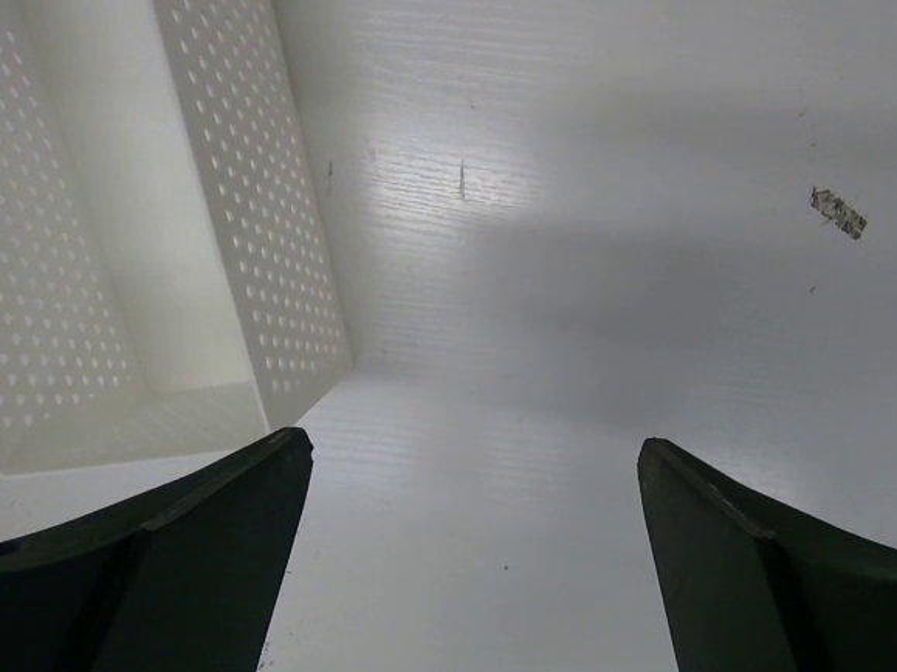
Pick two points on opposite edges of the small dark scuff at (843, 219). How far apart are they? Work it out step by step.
Physical span ≈ 2.9 cm
Edge pixels: (812, 196), (862, 233)
Apparent span = √((862 - 812)² + (233 - 196)²) = 62 px
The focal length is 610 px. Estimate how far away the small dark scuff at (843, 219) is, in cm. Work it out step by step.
Depth = focal length × physical span / apparent span = 610 × 2.9 / 62 = 28.5 cm
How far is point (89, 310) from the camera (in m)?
0.296
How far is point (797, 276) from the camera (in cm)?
28.7
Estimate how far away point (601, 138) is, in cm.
27.6
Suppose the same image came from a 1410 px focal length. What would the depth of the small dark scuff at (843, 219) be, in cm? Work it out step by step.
Depth = focal length × physical span / apparent span = 1410 × 2.9 / 62 = 66.0 cm
